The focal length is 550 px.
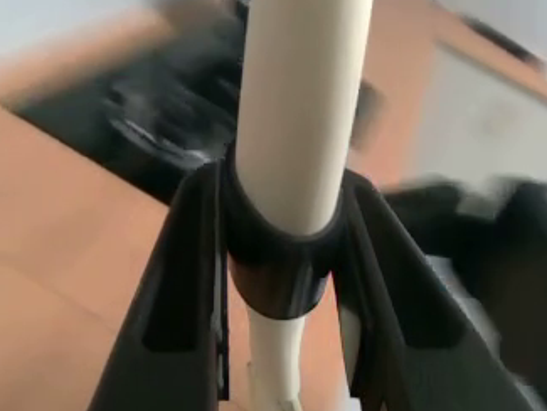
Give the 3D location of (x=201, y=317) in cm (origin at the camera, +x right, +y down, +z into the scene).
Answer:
(-1.1, 1.6, 8.0)

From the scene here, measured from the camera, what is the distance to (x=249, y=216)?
103 millimetres

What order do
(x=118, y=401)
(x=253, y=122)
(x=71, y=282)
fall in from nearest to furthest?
(x=118, y=401)
(x=253, y=122)
(x=71, y=282)

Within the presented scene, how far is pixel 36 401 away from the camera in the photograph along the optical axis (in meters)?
0.436

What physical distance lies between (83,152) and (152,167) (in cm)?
8.6

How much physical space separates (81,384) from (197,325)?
1.436ft

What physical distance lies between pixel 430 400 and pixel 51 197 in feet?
1.963

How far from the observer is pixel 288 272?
10.7cm

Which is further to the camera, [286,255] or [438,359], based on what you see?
[286,255]

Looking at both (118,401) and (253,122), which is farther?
(253,122)

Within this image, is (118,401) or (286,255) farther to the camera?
(286,255)

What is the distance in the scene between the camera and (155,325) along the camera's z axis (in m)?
0.079

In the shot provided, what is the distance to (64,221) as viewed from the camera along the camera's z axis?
591mm

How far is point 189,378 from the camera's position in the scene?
0.234 ft

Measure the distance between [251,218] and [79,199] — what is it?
558 millimetres

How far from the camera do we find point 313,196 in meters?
0.099

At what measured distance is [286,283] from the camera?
109 mm

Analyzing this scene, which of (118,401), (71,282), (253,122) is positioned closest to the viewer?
(118,401)

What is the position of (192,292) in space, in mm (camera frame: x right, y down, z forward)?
(-13, 13, 84)

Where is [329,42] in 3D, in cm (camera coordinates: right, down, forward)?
(0.8, -2.4, 8.3)

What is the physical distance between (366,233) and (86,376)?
17.31 inches

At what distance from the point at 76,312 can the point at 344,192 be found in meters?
0.468

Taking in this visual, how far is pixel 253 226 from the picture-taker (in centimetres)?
10.3
